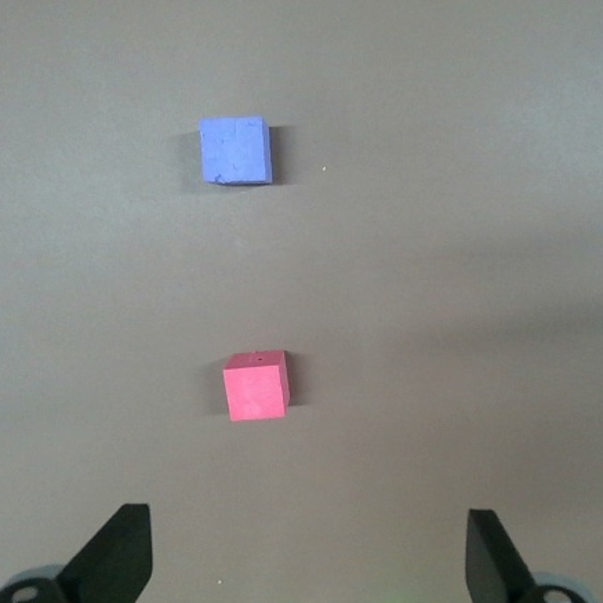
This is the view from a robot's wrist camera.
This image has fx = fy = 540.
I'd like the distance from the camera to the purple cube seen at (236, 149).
51.3 cm
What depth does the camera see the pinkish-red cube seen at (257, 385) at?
57.0 cm
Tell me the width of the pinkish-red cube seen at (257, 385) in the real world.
6.8 cm
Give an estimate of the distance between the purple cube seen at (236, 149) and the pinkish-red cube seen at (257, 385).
23.9 cm
